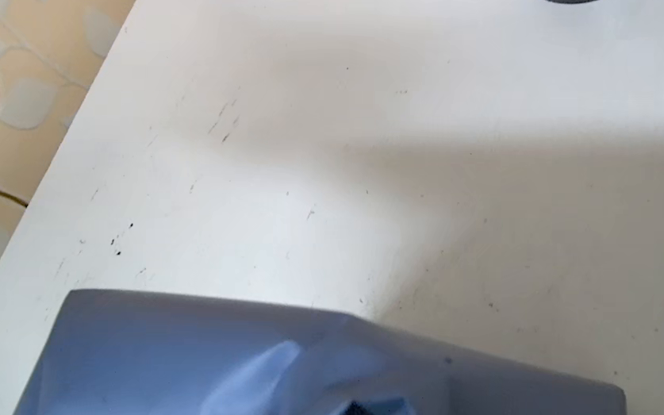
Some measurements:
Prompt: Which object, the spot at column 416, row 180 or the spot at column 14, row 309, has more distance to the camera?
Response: The spot at column 14, row 309.

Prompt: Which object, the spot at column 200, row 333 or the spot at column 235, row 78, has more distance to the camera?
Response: The spot at column 235, row 78.

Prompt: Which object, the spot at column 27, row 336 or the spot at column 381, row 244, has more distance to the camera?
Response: The spot at column 27, row 336.

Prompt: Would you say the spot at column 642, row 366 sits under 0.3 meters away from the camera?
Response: Yes.

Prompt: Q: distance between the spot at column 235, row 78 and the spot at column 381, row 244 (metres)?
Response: 0.225 meters.

